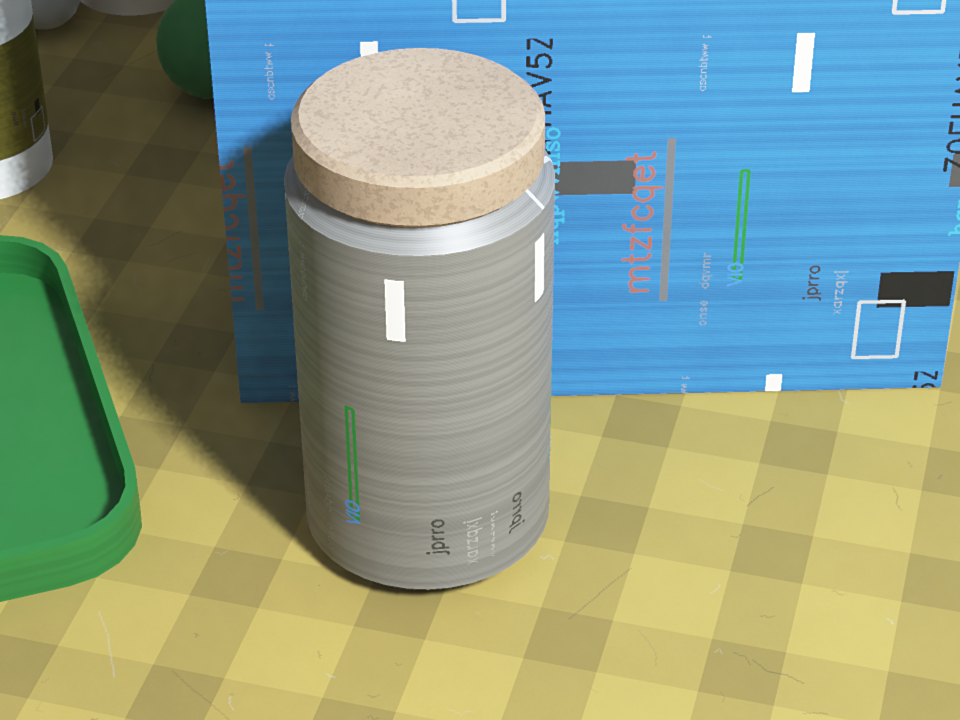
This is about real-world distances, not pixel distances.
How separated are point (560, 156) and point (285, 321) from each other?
3.85 inches

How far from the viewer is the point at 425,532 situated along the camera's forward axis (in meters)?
0.628

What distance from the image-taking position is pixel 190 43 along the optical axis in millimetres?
822

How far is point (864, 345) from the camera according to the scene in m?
0.705

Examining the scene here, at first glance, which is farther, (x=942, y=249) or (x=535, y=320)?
(x=942, y=249)

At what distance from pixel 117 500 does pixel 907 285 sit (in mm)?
238

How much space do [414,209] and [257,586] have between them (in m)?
0.137

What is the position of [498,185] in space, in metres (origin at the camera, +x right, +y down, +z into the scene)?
(0.004, -0.042, 0.571)

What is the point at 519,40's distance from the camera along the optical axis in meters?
0.637

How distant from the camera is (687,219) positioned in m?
0.675

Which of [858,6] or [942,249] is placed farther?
[942,249]

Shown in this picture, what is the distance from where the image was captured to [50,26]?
0.879 meters

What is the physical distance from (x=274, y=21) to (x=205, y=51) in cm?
19.6

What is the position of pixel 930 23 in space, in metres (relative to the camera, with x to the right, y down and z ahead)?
(0.122, -0.091, 0.637)

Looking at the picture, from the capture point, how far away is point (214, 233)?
78.3 cm

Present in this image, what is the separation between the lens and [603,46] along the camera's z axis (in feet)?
2.096

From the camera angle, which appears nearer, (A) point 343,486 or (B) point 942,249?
(A) point 343,486

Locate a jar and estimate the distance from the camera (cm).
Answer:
[422, 314], 58.3 cm
